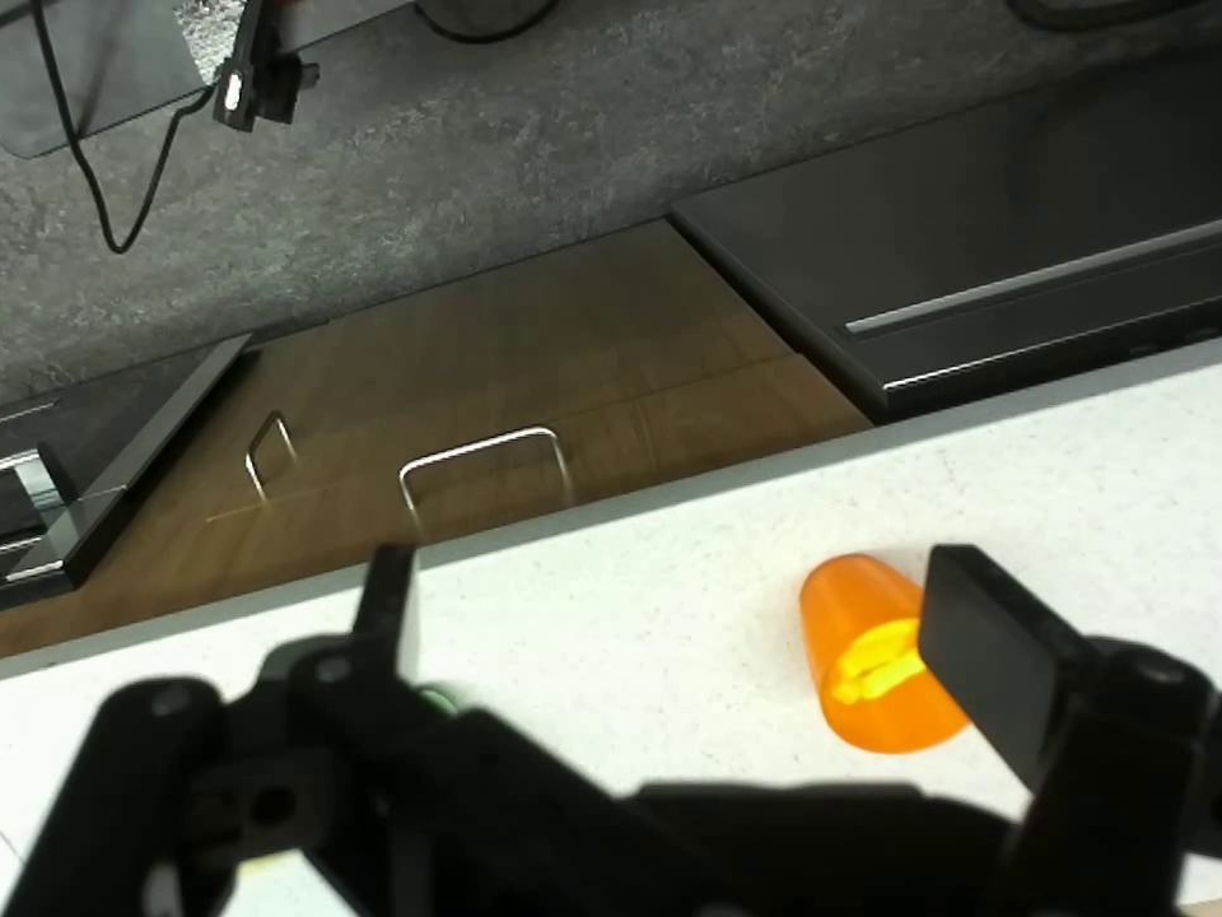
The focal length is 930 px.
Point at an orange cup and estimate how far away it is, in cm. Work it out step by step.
Position in the image: (892, 715)
Edges: (838, 556), (907, 751)
Size in pixels = √((907 - 838)² + (751 - 556)²) = 207 px
Actual size ≈ 9.7 cm
Distance from the camera = focal length · actual size / size in pixels = 930 · 9.7 / 207 = 43.6 cm
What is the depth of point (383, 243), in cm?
132.3
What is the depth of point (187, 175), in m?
1.298
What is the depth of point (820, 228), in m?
0.856
